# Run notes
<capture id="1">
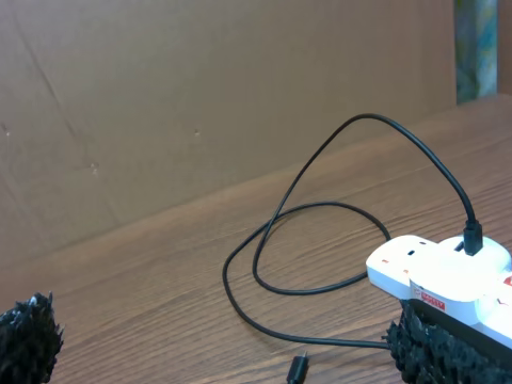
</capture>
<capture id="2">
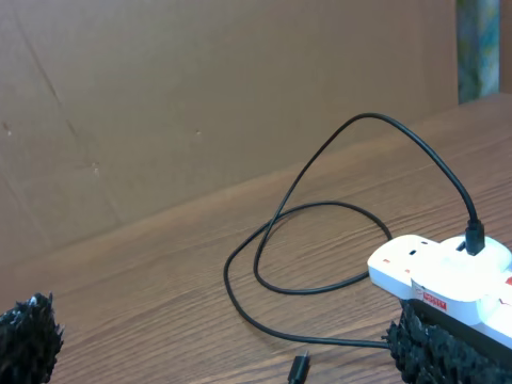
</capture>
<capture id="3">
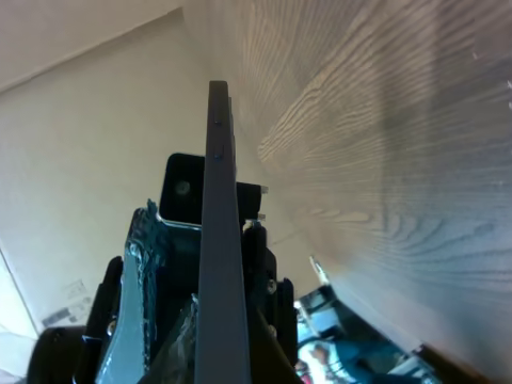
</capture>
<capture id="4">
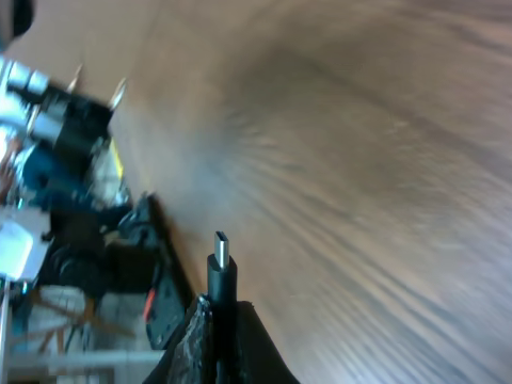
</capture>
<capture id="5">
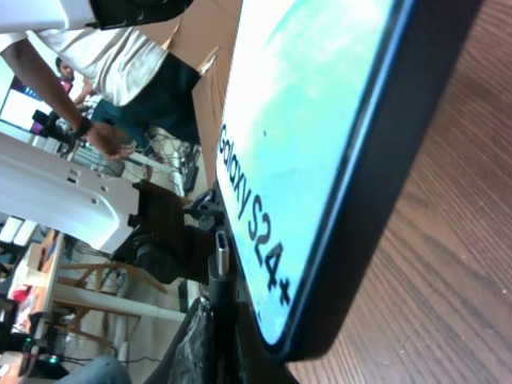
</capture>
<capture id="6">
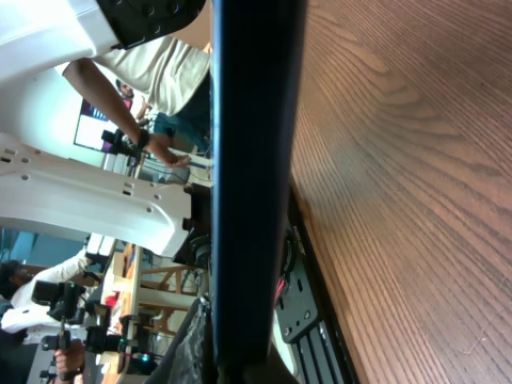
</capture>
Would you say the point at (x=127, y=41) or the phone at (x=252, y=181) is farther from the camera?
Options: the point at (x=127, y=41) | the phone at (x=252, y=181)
the point at (x=127, y=41)

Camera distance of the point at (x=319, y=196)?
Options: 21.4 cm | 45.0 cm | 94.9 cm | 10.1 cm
45.0 cm

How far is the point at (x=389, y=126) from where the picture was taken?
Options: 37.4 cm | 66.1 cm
37.4 cm

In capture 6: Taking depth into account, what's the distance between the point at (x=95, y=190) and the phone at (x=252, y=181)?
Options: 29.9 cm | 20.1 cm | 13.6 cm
29.9 cm

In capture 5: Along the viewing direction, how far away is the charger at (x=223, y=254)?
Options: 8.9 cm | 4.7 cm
8.9 cm

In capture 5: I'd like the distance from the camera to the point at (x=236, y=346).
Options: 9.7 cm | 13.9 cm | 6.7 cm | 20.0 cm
6.7 cm

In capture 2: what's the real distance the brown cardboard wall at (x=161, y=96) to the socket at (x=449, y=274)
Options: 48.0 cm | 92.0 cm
48.0 cm

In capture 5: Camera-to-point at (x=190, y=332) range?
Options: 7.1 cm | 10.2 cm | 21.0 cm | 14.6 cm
7.1 cm

